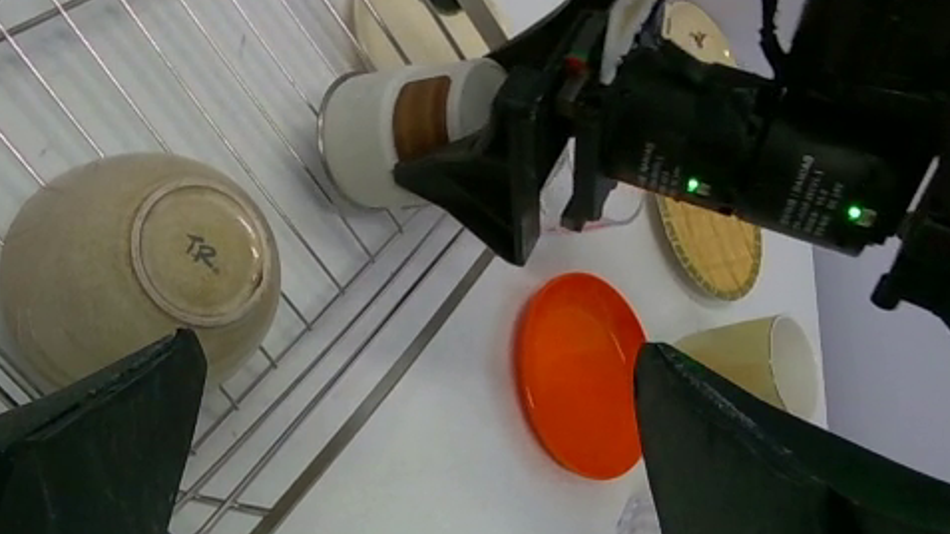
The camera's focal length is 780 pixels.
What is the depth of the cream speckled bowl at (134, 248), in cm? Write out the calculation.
True size ≈ 10.8 cm
Opposite edges: (0, 272), (277, 265)
Apparent size = √((277 - 0)² + (272 - 265)²) = 277 px
Depth = focal length · true size / apparent size = 780 · 10.8 / 277 = 30.4 cm
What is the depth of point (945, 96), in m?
0.257
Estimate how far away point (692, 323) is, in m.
0.702
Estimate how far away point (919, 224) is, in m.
0.258
